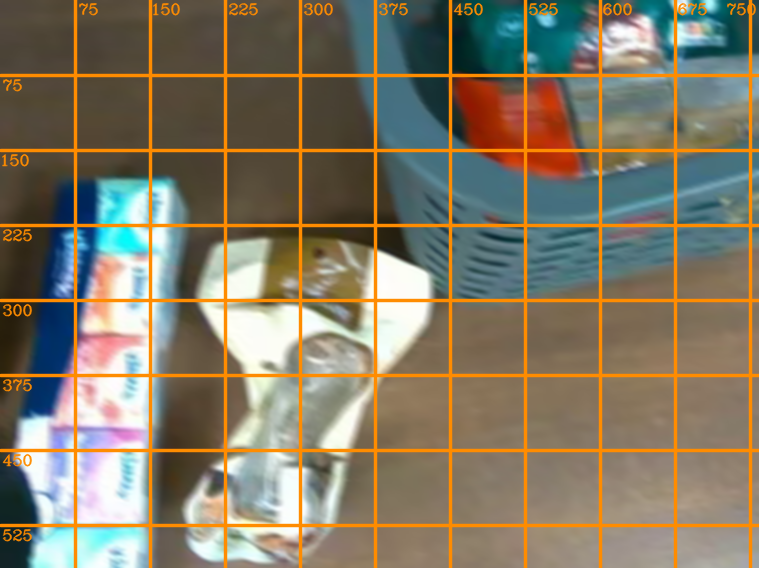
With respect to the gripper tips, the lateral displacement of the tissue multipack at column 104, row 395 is 190 mm to the left.
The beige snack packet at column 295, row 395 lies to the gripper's left.
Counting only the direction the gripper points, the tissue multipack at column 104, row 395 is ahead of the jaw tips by 268 mm.
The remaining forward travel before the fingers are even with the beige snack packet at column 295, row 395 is 288 mm.
